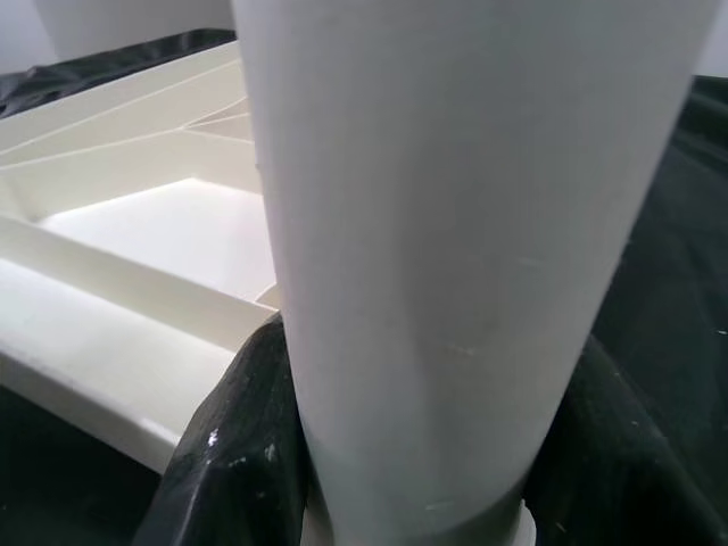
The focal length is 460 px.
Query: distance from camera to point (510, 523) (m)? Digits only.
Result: 0.067
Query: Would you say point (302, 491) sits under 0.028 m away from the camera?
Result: No.
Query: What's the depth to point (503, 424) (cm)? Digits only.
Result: 5.5
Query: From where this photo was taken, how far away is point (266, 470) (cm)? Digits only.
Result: 5.6
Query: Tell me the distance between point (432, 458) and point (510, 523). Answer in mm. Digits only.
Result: 22
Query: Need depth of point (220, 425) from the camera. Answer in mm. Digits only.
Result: 58
